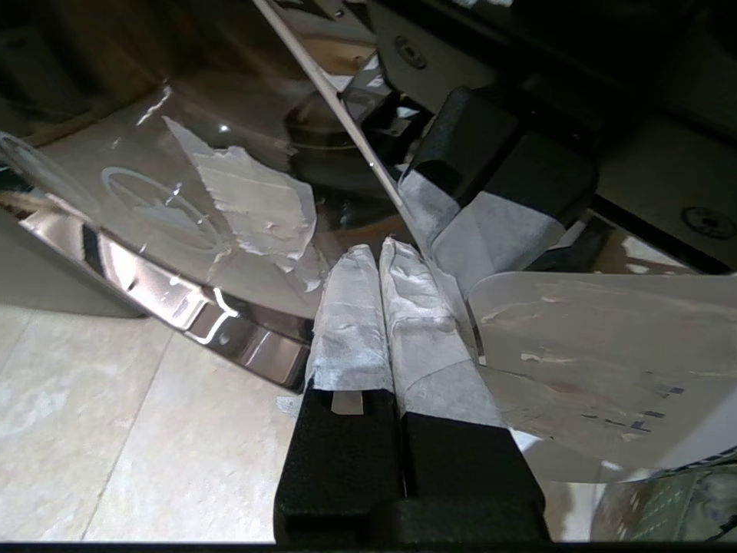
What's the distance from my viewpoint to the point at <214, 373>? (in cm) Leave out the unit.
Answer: 80
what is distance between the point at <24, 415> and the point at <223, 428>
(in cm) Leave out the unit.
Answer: 39
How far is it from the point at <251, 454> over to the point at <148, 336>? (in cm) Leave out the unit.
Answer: 30
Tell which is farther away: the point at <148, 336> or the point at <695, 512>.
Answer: point at <148, 336>
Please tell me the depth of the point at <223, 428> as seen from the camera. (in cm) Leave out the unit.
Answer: 75
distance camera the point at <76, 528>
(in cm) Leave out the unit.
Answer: 72
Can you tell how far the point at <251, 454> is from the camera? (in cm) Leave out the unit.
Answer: 72
